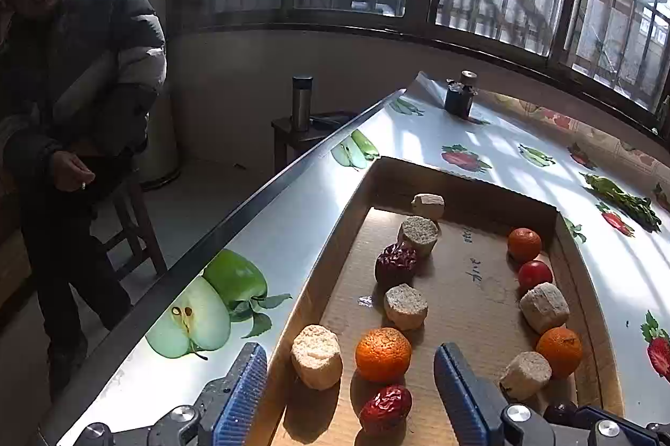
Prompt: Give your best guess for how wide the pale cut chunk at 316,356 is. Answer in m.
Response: Maybe 0.025 meters.

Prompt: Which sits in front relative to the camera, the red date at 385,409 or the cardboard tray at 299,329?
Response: It's the red date.

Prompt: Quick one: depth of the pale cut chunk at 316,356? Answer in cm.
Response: Depth: 15.9 centimeters.

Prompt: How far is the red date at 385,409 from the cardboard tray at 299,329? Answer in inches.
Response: My estimate is 2.5 inches.

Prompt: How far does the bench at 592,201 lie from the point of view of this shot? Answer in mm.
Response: The depth is 415 millimeters.

